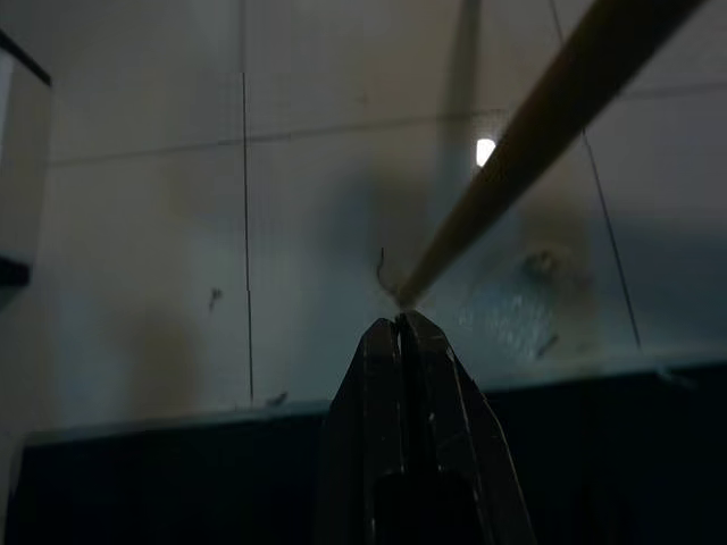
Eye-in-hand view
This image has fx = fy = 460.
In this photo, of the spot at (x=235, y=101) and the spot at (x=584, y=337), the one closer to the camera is the spot at (x=584, y=337).
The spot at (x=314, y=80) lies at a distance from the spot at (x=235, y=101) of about 150mm.
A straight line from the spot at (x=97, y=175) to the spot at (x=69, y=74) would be 233mm long.
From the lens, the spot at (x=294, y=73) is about 875mm away.
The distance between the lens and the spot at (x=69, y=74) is 897mm.
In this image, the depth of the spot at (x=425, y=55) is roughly 874mm.
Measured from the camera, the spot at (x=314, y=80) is 870mm away.
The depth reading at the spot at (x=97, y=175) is 839mm.
